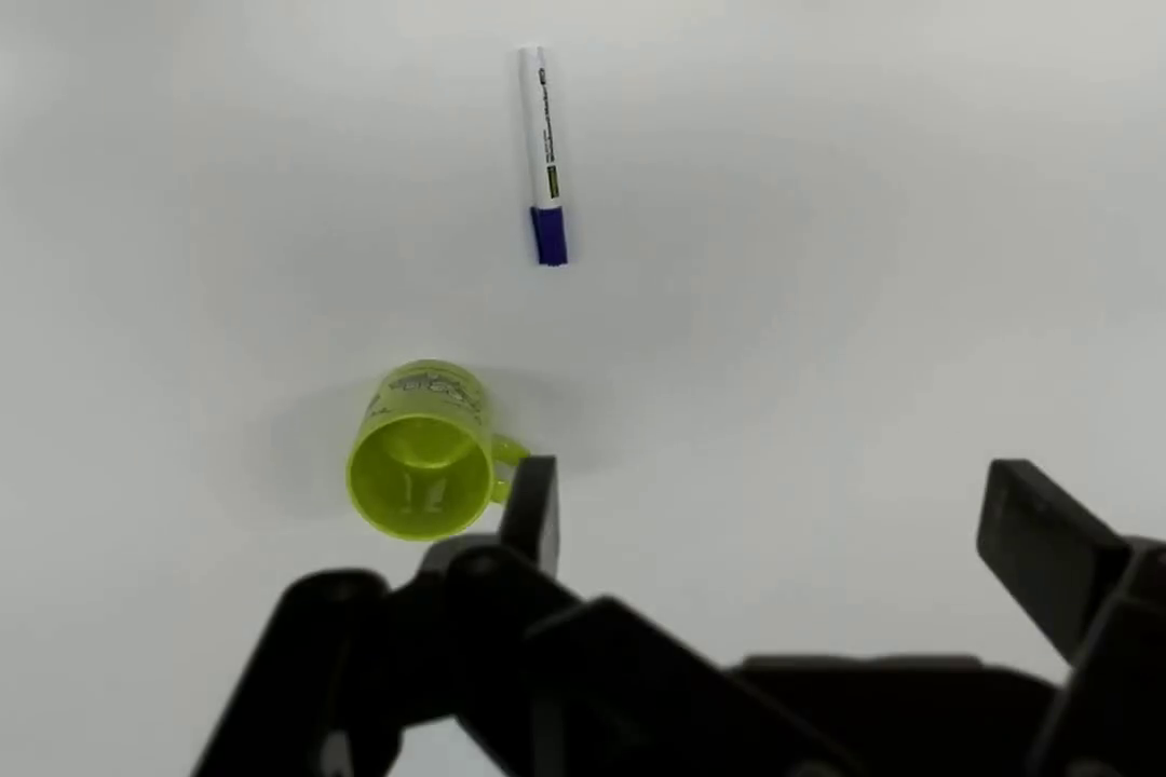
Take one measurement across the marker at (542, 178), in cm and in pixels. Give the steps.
True size ≈ 13.3 cm
Opposite edges: (530, 46), (551, 265)
Size in the image = √((551 − 530)² + (265 − 46)²) = 220 px
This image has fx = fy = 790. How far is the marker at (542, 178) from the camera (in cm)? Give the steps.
Distance from the camera = focal length × true size / size in the image = 790 × 13.3 / 220 = 47.8 cm
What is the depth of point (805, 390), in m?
0.603
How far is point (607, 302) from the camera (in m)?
0.549
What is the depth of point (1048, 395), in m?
0.644
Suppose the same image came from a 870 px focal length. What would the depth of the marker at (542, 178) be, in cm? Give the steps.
Distance from the camera = focal length × true size / size in the image = 870 × 13.3 / 220 = 52.6 cm
